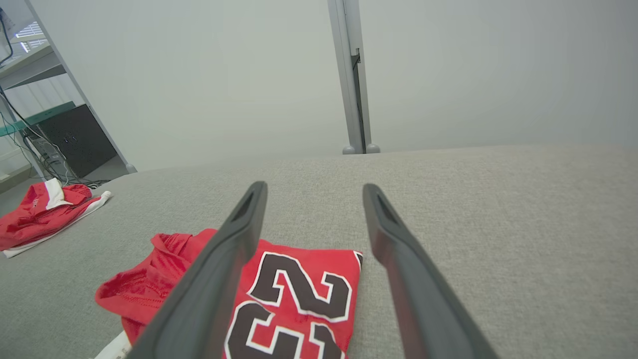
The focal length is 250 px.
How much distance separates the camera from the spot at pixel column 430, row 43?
approximately 21.4 in
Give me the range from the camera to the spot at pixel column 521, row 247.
approximately 8.2 in
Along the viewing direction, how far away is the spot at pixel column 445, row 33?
approximately 20.6 in
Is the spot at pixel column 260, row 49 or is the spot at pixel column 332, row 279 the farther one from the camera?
the spot at pixel column 260, row 49
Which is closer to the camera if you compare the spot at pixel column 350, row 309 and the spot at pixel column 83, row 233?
the spot at pixel column 350, row 309
